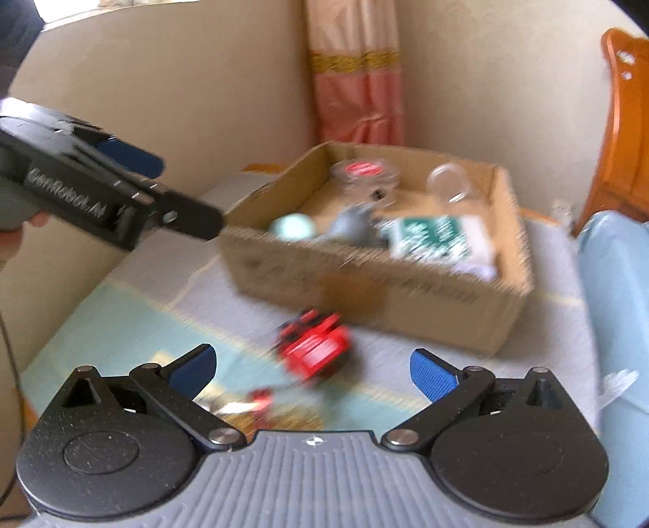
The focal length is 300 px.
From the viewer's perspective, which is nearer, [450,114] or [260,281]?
[260,281]

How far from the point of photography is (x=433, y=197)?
37.6cm

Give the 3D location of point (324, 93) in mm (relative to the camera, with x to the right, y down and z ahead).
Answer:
(26, -484, 684)

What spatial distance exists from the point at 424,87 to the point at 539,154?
1.474 ft

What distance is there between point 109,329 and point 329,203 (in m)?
0.302

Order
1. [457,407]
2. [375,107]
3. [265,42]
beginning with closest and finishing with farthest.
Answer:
[457,407]
[265,42]
[375,107]

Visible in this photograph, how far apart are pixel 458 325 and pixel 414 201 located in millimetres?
219

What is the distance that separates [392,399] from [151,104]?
19.64 inches

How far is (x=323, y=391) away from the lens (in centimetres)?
21.0

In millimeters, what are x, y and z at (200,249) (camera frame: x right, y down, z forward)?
(-139, -35, 349)

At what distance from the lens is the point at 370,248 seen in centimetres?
26.0

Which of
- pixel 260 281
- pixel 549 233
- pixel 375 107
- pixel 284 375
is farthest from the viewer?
pixel 375 107

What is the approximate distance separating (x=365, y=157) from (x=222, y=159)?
1.001ft

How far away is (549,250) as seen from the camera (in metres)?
0.298

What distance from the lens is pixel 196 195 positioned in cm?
51.6

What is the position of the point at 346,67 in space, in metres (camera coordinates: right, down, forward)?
(0.077, -0.507, 0.596)

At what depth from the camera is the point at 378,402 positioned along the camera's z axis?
0.655 ft

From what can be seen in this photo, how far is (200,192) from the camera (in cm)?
52.4

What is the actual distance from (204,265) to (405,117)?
90.9 cm

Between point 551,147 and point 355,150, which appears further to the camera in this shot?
point 551,147

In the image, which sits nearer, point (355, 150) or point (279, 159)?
point (355, 150)

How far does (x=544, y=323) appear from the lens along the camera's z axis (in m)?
0.225

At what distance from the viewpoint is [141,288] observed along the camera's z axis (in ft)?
1.010
